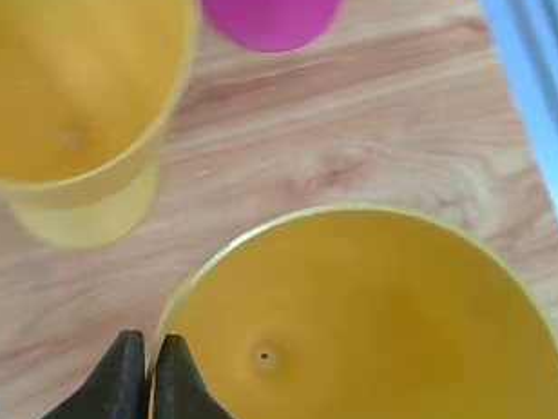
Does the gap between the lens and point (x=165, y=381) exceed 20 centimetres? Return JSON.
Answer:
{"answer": false}
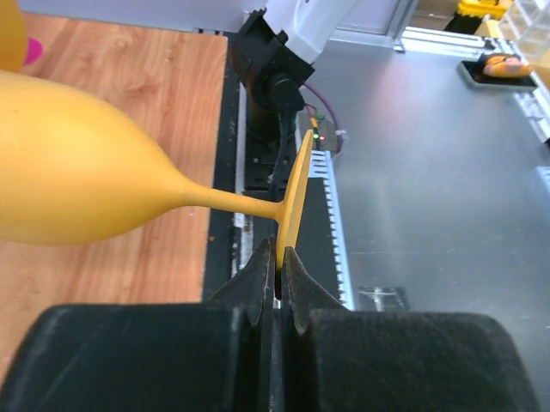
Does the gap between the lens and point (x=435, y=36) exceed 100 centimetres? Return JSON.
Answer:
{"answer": false}
